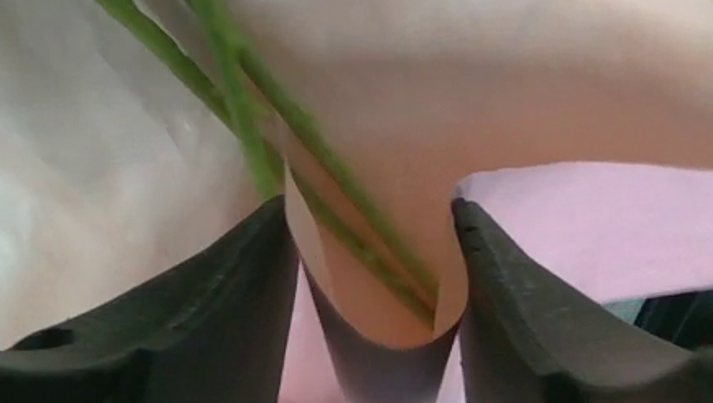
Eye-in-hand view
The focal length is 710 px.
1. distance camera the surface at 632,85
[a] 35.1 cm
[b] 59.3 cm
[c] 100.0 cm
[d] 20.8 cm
[d] 20.8 cm
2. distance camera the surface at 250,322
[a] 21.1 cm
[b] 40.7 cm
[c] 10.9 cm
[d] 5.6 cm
[c] 10.9 cm
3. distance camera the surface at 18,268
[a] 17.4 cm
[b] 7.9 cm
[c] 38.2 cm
[a] 17.4 cm
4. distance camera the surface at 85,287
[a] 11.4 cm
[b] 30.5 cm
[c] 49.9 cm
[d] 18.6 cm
[d] 18.6 cm
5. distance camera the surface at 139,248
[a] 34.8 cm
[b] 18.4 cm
[b] 18.4 cm
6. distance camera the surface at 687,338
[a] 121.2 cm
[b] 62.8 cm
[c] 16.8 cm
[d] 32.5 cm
[d] 32.5 cm
